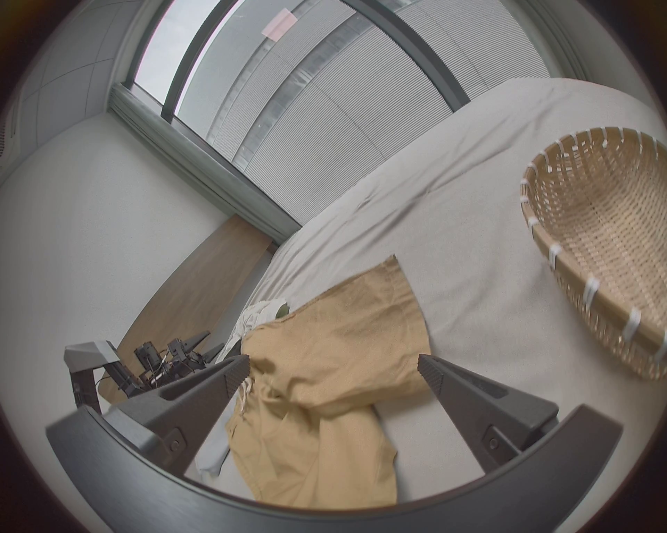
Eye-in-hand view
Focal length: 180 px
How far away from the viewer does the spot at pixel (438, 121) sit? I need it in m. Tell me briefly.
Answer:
Relative to the camera, the spot at pixel (438, 121) sits at a depth of 0.763 m.
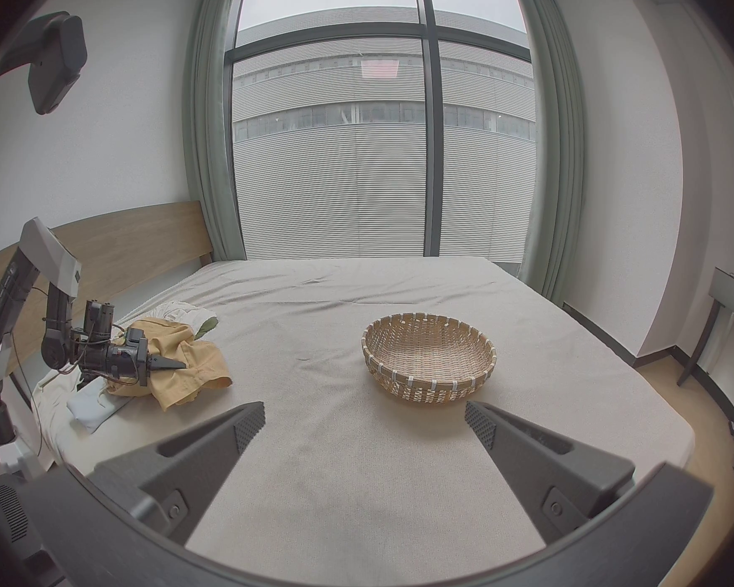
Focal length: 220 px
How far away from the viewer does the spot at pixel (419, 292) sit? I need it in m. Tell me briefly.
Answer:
Relative to the camera, the spot at pixel (419, 292) sits at a depth of 0.846 m.
